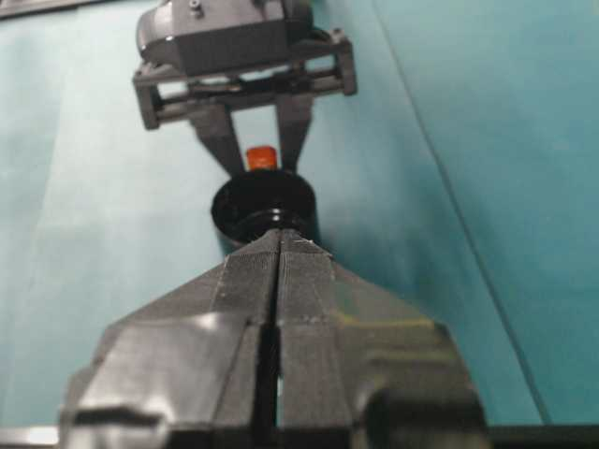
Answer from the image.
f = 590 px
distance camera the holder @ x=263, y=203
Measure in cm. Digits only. 43.4
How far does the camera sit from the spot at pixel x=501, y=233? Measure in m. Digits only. 0.444
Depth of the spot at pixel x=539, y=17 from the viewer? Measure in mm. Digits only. 643
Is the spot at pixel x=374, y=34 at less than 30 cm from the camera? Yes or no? no
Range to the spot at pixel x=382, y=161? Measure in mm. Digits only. 509
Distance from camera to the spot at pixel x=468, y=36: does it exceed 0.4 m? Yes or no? yes
